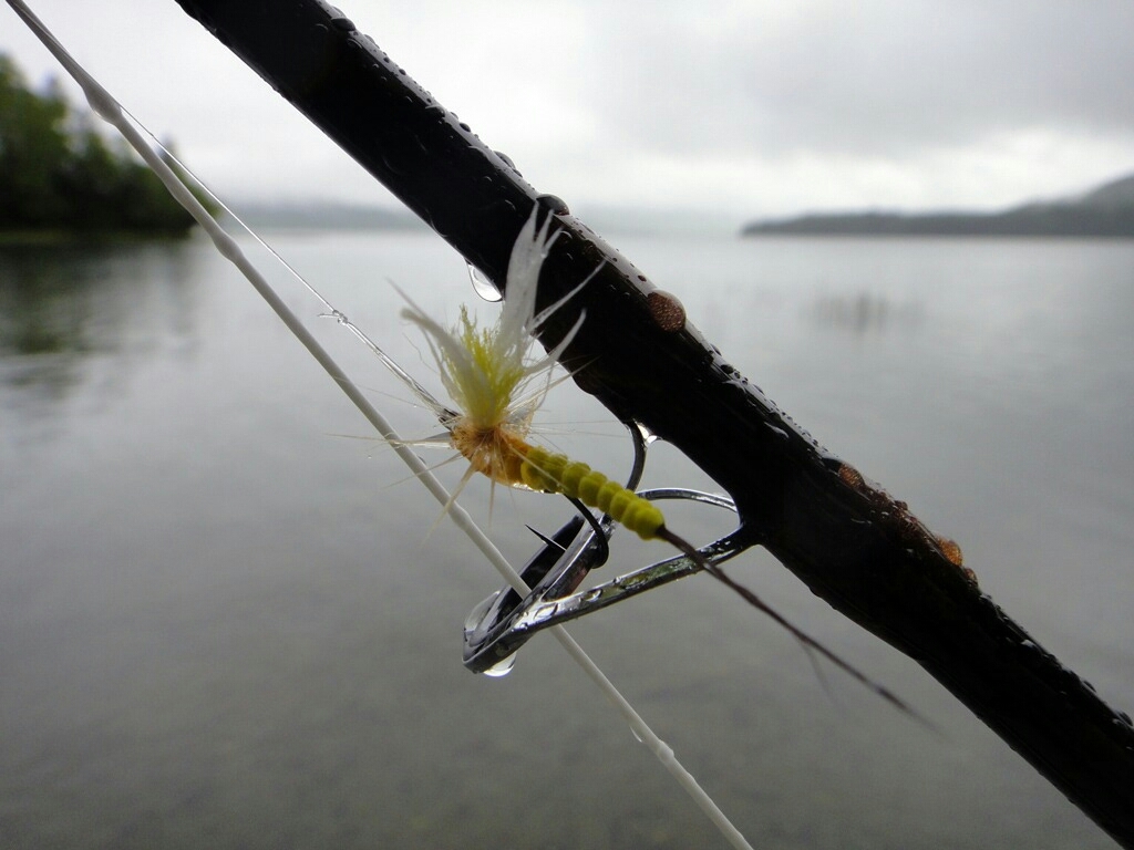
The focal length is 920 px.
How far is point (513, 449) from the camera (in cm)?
5.6
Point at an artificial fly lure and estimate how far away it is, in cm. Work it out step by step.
Position in the image: (515, 402)
Edge pixels: (402, 292), (924, 718)
Size in the image = sqrt((924 - 402)^2 + (718 - 292)^2) = 674 px
Physical size: about 4.1 cm
Distance from the camera = focal length * physical size / size in the image = 920 * 4.1 / 674 = 5.6 cm
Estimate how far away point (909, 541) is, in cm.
5.6
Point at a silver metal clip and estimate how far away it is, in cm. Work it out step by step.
Position in the image: (570, 572)
Edge pixels: (464, 648), (722, 496)
Size in the image = sqrt((722 - 464)^2 + (648 - 496)^2) = 299 px
Physical size: about 1.9 cm
Distance from the camera = focal length * physical size / size in the image = 920 * 1.9 / 299 = 5.8 cm
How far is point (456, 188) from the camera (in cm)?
5.2
